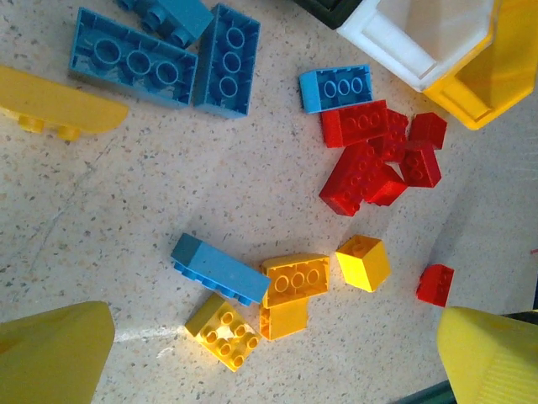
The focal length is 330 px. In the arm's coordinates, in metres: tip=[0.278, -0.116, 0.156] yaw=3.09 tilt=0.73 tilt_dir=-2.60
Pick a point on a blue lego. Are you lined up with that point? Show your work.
Blue lego: at (204, 264)
Going straight down, the gripper lands at: (141, 238)
Gap right in the picture ≈ 0.029 m
Gap up in the picture ≈ -0.015 m
Picture right, in the arm's axes = (cos(yaw), sin(yaw)) = (cos(3.09), sin(3.09)) = (-0.999, 0.052)
Picture up, in the arm's axes = (-sin(yaw), cos(yaw)) = (-0.052, -0.999)
Move = gap right × picture right + gap up × picture up = 0.029 × (-0.999, 0.052) + (-0.015) × (-0.052, -0.999) = (-0.028, 0.016) m
New position = tip + move = (0.278, -0.116) + (-0.028, 0.016) = (0.250, -0.100) m
Distance to move = √((-0.028)² + 0.016²) = 0.032 m
Lined up (within 0.02 m)? 0.032 ≥ 0.02, so no
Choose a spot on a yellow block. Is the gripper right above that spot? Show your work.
Yellow block: at (217, 326)
Going straight down, the gripper lands at: (141, 238)
Gap right in the picture ≈ 0.043 m
Gap up in the picture ≈ -0.064 m
Picture right, in the arm's axes = (cos(yaw), sin(yaw)) = (cos(3.09), sin(3.09)) = (-0.999, 0.052)
Picture up, in the arm's axes = (-sin(yaw), cos(yaw)) = (-0.052, -0.999)
Move = gap right × picture right + gap up × picture up = 0.043 × (-0.999, 0.052) + (-0.064) × (-0.052, -0.999) = (-0.040, 0.066) m
New position = tip + move = (0.278, -0.116) + (-0.040, 0.066) = (0.238, -0.050) m
Distance to move = √((-0.040)² + 0.066²) = 0.077 m
Lined up (within 0.02 m)? 0.077 ≥ 0.02, so no
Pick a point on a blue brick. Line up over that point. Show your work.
Blue brick: at (114, 56)
Going straight down, the gripper lands at: (141, 238)
Gap right in the picture ≈ -0.016 m
Gap up in the picture ≈ 0.106 m
Picture right, in the arm's axes = (cos(yaw), sin(yaw)) = (cos(3.09), sin(3.09)) = (-0.999, 0.052)
Picture up, in the arm's axes = (-sin(yaw), cos(yaw)) = (-0.052, -0.999)
Move = gap right × picture right + gap up × picture up = -0.016 × (-0.999, 0.052) + 0.106 × (-0.052, -0.999) = (0.010, -0.107) m
New position = tip + move = (0.278, -0.116) + (0.010, -0.107) = (0.288, -0.223) m
Distance to move = √(0.010² + (-0.107)²) = 0.107 m
Already lined up (within 0.02 m)? 0.107 ≥ 0.02, so no
